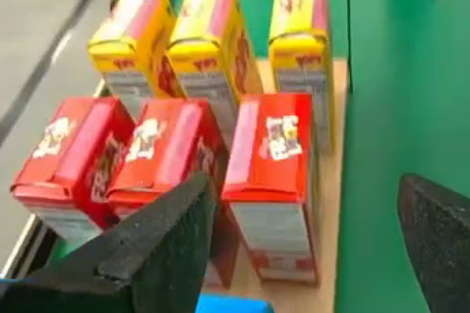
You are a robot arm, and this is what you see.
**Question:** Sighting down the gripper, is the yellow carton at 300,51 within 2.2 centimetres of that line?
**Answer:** Yes

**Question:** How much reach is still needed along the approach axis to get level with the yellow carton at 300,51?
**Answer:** 19.0 centimetres

